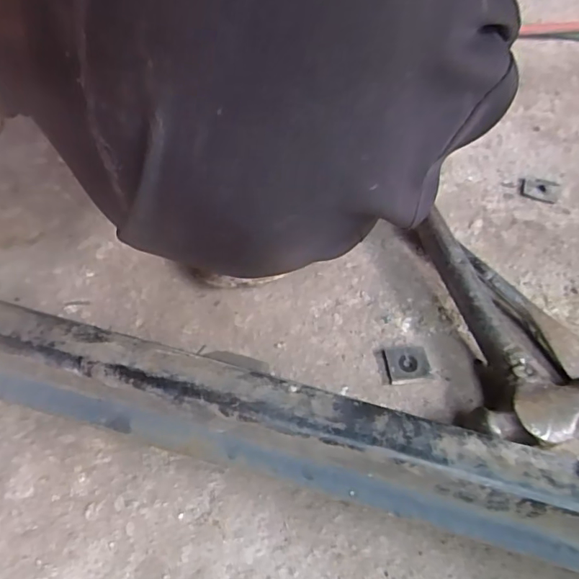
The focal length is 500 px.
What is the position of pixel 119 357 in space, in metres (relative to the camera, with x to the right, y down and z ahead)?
(-0.099, 0.040, 0.284)

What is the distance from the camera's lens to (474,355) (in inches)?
15.97

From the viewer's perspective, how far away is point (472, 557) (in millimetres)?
308

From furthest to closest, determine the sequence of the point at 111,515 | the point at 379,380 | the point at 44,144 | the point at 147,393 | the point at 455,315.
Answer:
1. the point at 44,144
2. the point at 455,315
3. the point at 379,380
4. the point at 111,515
5. the point at 147,393

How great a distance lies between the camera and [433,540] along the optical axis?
12.35 inches

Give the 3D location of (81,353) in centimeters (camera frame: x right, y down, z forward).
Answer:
(-12.1, 3.8, 28.4)

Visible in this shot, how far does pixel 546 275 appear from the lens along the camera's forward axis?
468mm

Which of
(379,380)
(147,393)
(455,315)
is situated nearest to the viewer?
(147,393)

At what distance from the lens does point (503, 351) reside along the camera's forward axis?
0.37 meters

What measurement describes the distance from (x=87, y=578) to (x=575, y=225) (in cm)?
53.0

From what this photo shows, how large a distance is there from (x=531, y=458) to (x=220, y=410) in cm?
17.2

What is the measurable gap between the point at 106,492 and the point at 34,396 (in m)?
0.09

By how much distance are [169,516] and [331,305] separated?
0.22 metres

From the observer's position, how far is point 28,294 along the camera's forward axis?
1.400 ft

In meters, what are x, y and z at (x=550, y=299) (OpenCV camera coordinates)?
(0.235, 0.011, 0.453)

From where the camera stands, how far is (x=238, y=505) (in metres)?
0.32

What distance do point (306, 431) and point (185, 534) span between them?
123 millimetres

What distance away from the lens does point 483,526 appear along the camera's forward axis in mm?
263

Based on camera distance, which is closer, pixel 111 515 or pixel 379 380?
pixel 111 515

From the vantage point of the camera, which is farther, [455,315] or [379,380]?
[455,315]

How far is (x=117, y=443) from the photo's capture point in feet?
1.12

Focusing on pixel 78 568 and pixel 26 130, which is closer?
pixel 78 568

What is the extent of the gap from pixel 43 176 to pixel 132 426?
355mm
